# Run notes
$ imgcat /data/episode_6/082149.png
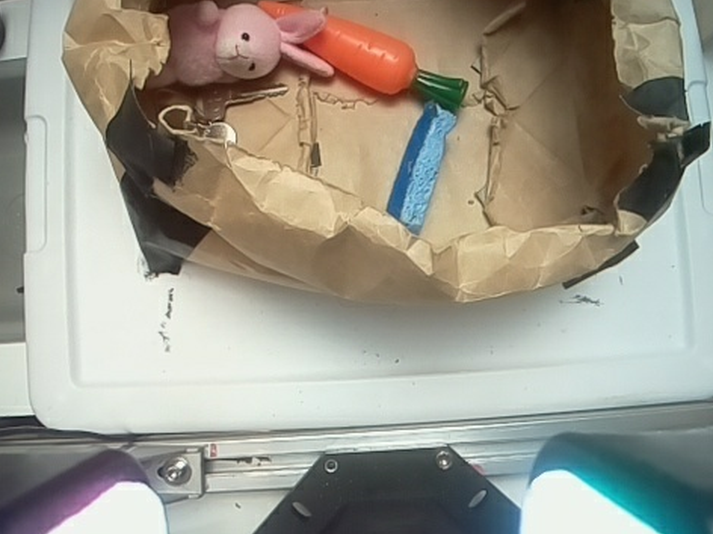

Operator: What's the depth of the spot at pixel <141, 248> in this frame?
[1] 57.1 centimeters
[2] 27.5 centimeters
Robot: [2]
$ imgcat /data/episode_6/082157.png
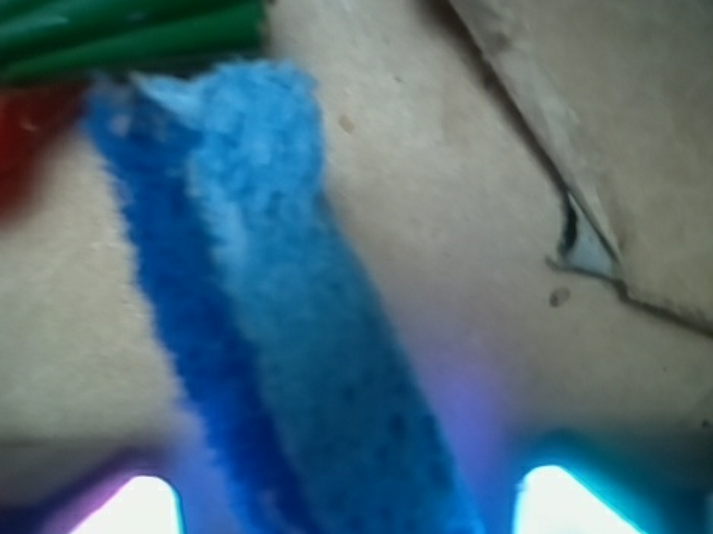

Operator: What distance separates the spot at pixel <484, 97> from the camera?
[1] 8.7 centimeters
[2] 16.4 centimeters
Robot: [1]
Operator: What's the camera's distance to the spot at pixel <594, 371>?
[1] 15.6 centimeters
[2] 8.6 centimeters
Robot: [2]
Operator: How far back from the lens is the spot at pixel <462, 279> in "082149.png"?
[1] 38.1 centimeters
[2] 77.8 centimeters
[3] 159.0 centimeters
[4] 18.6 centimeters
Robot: [4]
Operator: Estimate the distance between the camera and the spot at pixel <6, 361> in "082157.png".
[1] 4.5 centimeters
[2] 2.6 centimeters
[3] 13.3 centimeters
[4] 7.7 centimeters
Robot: [4]
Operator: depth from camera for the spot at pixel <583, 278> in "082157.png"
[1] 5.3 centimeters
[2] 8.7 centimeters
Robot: [2]
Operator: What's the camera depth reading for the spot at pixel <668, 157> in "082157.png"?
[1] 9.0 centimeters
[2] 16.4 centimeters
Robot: [1]
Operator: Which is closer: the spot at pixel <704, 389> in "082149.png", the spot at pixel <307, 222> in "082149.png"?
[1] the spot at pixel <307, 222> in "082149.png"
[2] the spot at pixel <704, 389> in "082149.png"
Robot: [1]
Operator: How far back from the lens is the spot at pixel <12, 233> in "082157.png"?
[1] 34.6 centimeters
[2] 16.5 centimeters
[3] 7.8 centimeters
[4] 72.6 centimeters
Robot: [3]
